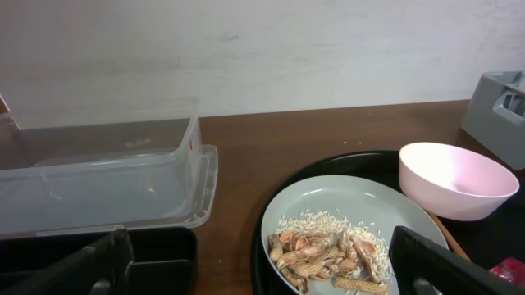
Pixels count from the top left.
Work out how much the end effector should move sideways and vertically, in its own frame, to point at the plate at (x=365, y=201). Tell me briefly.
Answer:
The gripper should go 13.1 cm right and 13.9 cm down.
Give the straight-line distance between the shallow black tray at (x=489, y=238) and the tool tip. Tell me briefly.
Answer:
About 32.0 cm straight-line.
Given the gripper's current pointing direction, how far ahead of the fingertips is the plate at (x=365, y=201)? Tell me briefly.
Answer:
Approx. 20.6 cm.
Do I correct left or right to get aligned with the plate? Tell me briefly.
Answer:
The plate? right.
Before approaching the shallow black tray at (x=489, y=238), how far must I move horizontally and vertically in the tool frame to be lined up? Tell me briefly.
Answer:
Move 24.7 cm right and 14.3 cm down.
